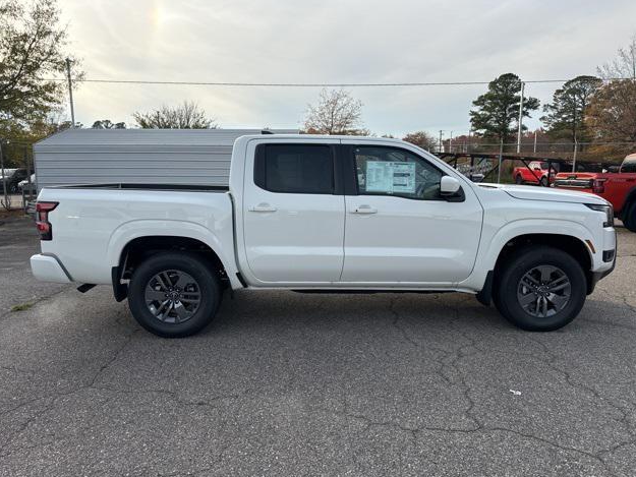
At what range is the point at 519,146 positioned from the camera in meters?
36.1

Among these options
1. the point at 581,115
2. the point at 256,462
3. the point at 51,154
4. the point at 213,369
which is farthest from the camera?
the point at 581,115

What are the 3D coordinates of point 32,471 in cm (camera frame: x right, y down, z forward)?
(-153, 124, 241)

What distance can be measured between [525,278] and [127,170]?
1048cm

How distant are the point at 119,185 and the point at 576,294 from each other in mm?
4818

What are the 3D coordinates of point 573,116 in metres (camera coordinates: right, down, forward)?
(28.64, -13.70, 50.14)

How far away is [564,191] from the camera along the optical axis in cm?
455

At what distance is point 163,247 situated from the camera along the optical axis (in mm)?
4384

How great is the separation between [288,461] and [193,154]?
10.3m

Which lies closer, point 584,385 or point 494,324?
point 584,385

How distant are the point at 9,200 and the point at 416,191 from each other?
18496 millimetres

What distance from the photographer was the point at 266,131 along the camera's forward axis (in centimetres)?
529

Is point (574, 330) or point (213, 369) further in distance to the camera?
point (574, 330)

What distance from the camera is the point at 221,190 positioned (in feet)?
15.1

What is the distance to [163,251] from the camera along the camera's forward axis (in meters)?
4.31

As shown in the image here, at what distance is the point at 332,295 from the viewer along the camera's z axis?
572cm

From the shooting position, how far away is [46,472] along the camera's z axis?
7.89 feet

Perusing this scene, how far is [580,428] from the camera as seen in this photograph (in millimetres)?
2771

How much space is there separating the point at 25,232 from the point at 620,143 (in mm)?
32163

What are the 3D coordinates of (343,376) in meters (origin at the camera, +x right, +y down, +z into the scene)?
(0.20, 1.07, 3.49)

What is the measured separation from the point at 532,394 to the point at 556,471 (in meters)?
0.86

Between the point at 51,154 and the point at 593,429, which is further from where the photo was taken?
the point at 51,154

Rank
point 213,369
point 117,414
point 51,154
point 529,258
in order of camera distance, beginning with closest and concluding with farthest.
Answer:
point 117,414 → point 213,369 → point 529,258 → point 51,154
